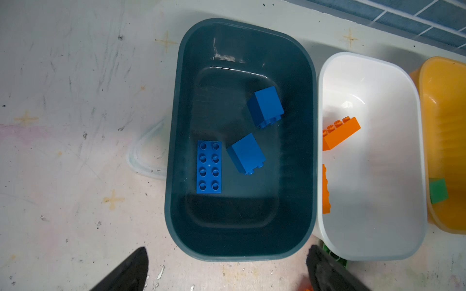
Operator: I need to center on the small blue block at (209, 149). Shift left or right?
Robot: left
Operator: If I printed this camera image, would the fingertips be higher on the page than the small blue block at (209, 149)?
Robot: no
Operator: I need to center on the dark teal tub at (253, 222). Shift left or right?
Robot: right
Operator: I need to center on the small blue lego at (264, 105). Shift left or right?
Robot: right
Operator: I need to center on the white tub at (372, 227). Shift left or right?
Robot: right
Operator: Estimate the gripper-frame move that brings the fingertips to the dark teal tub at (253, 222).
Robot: right: 3.9 cm / down: 9.3 cm / forward: 10.7 cm
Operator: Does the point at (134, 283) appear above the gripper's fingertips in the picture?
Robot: no
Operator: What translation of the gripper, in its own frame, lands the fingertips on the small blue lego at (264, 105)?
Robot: right: 5.4 cm / up: 4.8 cm / forward: 16.4 cm
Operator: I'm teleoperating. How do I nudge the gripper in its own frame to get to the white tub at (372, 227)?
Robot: right: 22.4 cm / down: 11.1 cm / forward: 11.3 cm
